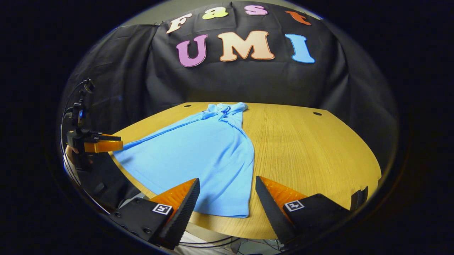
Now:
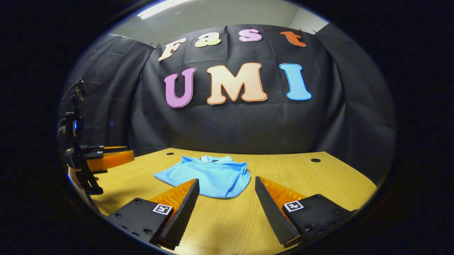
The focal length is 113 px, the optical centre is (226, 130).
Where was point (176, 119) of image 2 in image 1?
[191, 76]
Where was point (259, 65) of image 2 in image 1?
[266, 33]
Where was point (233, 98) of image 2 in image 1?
[244, 56]
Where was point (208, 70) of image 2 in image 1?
[218, 35]
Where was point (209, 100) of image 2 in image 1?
[222, 58]
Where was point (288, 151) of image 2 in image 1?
[293, 104]
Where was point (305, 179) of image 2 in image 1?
[306, 122]
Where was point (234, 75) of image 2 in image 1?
[244, 39]
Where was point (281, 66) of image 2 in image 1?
[286, 35]
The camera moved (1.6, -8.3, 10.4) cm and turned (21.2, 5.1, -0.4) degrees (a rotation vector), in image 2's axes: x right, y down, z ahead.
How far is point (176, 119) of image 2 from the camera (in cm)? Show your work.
Match in image 1: (191, 76)
Lens distortion: too large to triangulate
Depth by eye ≈ 73.6 cm
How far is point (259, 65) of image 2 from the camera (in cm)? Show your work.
Match in image 1: (266, 33)
Lens distortion: too large to triangulate
Depth by eye ≈ 58.0 cm
